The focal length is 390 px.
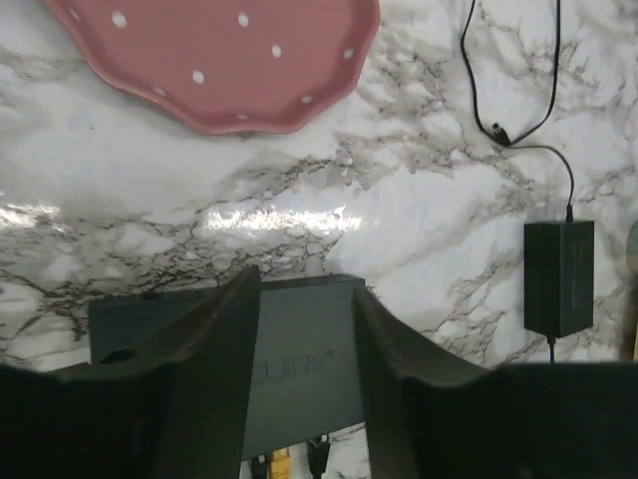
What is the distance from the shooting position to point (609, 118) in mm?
438

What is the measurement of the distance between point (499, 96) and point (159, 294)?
32.4 centimetres

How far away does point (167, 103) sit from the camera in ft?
0.655

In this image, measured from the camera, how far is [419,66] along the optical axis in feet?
0.984

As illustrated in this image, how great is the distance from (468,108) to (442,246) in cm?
11.9

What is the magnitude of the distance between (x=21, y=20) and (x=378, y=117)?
210mm

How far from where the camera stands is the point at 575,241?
353 millimetres

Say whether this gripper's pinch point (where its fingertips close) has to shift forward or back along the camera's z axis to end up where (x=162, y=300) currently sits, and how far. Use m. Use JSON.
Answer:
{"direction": "forward", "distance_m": 0.050}

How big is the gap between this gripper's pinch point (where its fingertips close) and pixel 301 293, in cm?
8.7

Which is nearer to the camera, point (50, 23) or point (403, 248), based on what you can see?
point (50, 23)

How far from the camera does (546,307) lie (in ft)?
1.180

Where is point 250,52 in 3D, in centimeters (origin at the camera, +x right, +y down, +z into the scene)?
(-4.1, -11.2, 22.7)

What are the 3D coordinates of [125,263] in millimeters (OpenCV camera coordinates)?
(-107, 11, 211)

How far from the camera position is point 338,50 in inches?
9.96

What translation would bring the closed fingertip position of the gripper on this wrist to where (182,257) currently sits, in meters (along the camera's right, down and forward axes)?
(-0.074, -0.011, 0.076)

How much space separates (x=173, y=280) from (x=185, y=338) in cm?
14.2

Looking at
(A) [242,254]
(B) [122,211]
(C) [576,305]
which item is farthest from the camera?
(C) [576,305]

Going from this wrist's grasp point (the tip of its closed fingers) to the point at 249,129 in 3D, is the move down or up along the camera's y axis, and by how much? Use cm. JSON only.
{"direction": "up", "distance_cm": 8.3}

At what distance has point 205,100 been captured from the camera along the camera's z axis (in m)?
0.216

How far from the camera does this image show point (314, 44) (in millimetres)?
246

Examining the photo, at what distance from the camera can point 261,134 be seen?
0.798ft

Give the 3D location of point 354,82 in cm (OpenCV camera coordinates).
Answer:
(2.1, -10.3, 24.7)

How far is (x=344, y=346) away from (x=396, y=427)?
19.4 cm

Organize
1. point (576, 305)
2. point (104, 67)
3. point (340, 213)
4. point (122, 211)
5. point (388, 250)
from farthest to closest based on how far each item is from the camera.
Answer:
point (576, 305)
point (388, 250)
point (340, 213)
point (122, 211)
point (104, 67)

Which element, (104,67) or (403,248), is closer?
(104,67)

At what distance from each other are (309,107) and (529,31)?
0.866 feet

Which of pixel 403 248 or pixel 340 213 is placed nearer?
pixel 340 213
